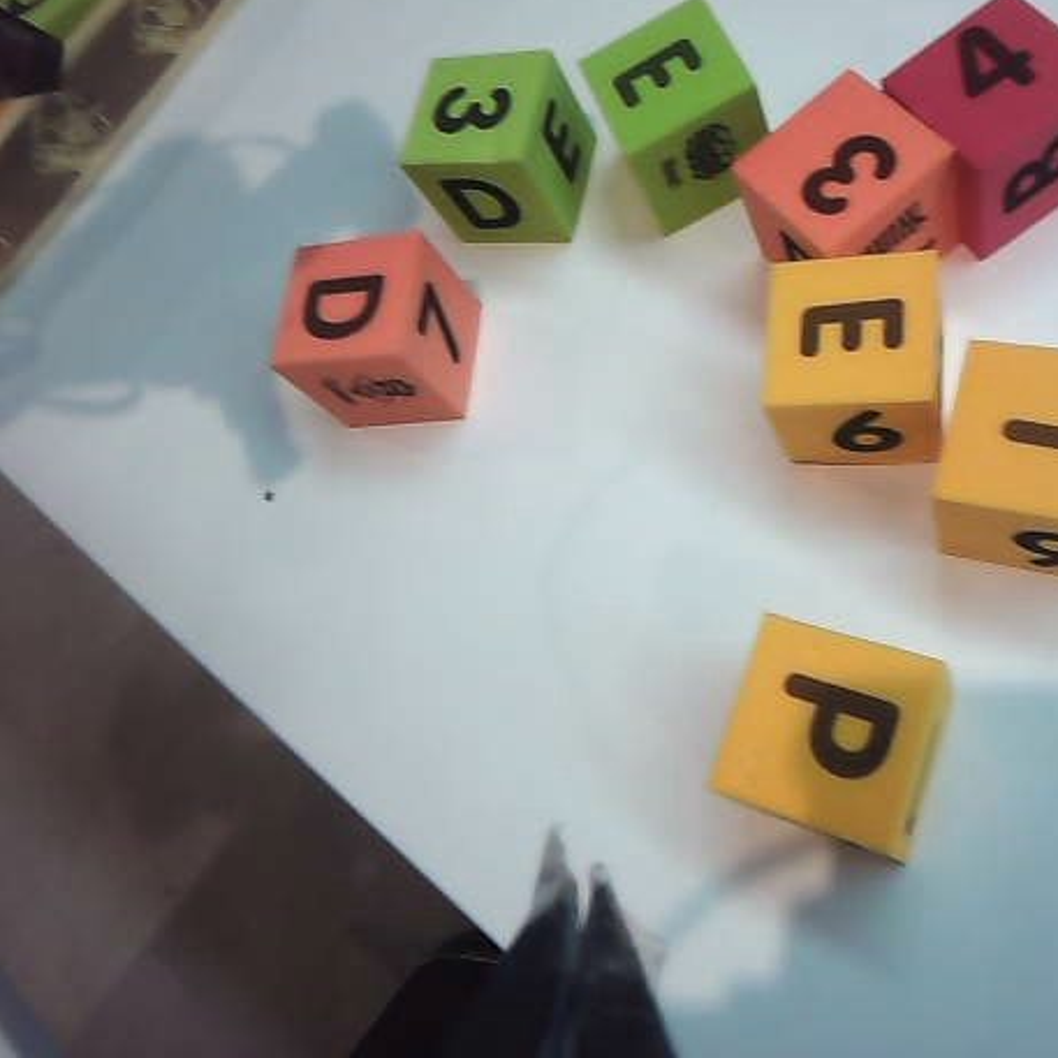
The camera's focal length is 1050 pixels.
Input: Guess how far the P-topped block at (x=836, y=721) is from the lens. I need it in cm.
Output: 27.4cm.
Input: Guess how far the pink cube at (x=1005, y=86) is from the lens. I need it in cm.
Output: 33.0cm.
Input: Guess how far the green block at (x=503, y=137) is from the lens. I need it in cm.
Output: 38.1cm.
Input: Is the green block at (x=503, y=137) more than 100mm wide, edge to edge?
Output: No.
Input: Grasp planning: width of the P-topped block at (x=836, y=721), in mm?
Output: 52mm.
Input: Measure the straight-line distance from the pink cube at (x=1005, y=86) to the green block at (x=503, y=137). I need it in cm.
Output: 17.3cm.
